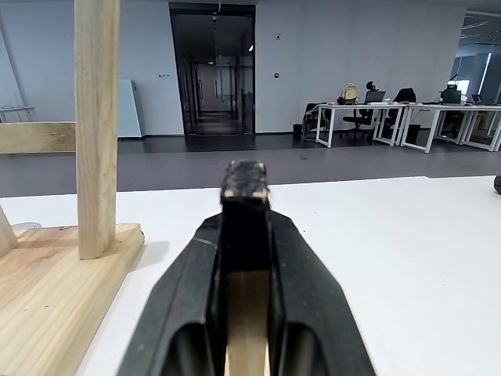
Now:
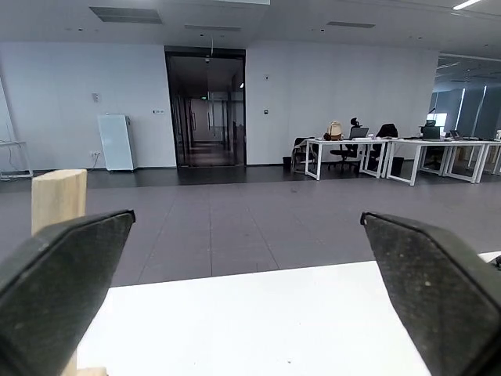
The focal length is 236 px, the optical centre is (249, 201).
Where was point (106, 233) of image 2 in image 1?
on the gripper
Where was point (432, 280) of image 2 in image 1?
on the gripper
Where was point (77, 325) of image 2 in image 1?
on the gripper
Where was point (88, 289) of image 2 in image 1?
on the gripper
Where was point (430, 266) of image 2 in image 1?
on the gripper
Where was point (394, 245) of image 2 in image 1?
on the gripper
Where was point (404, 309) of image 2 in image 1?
on the gripper
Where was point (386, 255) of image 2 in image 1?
on the gripper
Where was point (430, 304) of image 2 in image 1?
on the gripper
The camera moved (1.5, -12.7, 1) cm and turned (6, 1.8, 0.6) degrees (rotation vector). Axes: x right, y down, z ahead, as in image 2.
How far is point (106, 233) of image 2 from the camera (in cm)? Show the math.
Same point in image 1: it moves with the camera, so can't triangulate
Estimated depth ≈ 8.2 cm
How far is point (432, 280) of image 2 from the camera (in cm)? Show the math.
Same point in image 1: it moves with the camera, so can't triangulate
Estimated depth ≈ 6.2 cm
